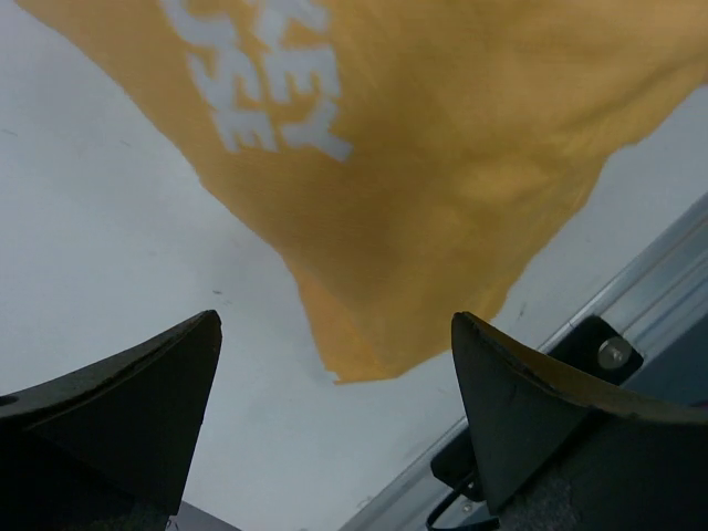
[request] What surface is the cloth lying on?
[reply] A white, slightly marked flat surface
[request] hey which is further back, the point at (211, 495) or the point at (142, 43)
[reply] point at (211, 495)
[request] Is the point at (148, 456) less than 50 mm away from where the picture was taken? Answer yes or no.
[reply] no
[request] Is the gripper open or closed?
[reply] Open
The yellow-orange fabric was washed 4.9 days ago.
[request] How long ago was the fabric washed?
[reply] The fabric was washed 4.9 days ago.
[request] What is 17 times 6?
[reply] 17 times 6 is 102.
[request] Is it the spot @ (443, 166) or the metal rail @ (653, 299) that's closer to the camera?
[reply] spot @ (443, 166)
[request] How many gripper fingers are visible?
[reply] Two
